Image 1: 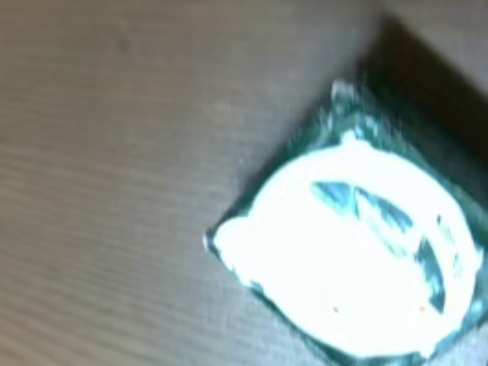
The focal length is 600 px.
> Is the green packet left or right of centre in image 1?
right
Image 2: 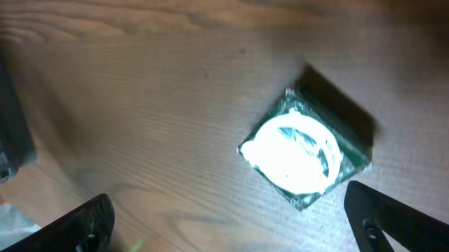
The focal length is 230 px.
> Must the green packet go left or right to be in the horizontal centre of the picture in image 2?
left
